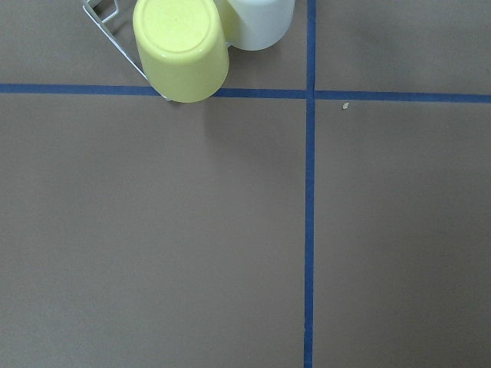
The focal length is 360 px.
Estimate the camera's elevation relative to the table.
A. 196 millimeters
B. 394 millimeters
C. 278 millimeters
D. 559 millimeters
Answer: B
